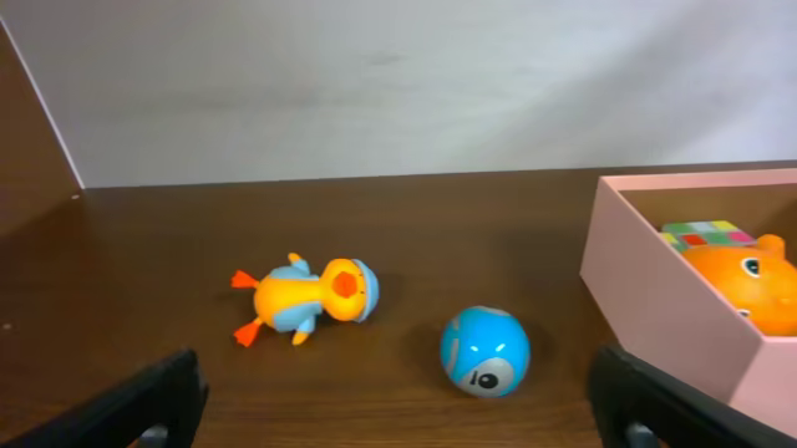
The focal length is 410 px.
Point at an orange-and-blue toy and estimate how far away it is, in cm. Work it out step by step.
Location: (297, 294)
Opposite edges: (254, 301), (377, 295)
Span in the image = √((377 − 254)² + (301 − 295)²) = 123 px
Actual span ≈ 10.0 cm
Distance from the camera = focal length × actual span ÷ span in the image = 410 × 10.0 ÷ 123 = 33.3 cm
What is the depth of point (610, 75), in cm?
54.3
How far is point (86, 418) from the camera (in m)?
0.06
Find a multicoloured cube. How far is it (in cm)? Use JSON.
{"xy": [688, 235], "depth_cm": 33.1}
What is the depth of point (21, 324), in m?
0.38
